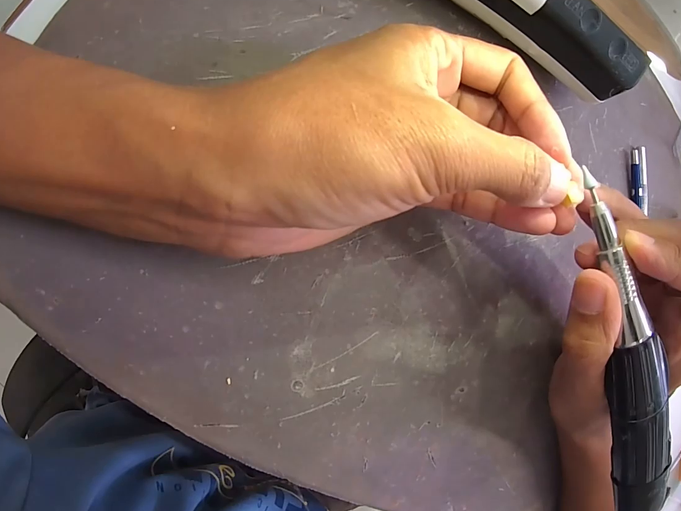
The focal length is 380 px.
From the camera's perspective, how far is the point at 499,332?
0.185 m

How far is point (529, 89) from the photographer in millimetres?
114

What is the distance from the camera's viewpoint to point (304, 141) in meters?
0.081

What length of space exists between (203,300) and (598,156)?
0.246 m

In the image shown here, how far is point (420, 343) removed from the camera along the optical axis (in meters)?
0.172

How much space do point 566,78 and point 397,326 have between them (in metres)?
0.158

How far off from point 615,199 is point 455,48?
0.282ft

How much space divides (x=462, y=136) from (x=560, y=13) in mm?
117

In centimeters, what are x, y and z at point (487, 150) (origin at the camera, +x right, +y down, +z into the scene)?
(3.9, -2.7, 9.1)

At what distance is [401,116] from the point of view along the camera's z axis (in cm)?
8.5

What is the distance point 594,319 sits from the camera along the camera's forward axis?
4.25 inches

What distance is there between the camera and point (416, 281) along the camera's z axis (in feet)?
0.558

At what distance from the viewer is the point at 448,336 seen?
17.7 centimetres

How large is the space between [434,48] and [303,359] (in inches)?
5.15

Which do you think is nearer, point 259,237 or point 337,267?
point 259,237

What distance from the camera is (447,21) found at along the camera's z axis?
16.7cm

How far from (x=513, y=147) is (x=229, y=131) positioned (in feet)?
0.246

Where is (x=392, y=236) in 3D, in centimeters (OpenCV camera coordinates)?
(2.3, -0.8, 16.5)

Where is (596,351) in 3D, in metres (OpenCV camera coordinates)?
(0.088, 0.035, 0.107)
